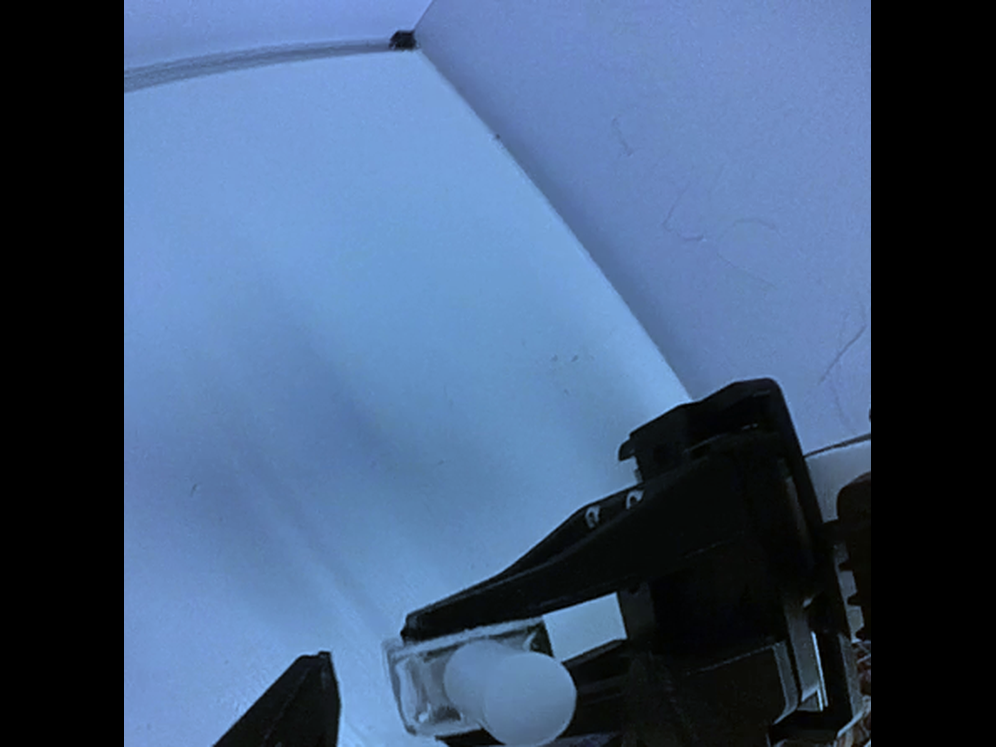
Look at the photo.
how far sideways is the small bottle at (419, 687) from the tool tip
left by 0.015 metres
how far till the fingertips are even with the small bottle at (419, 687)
0.008 metres
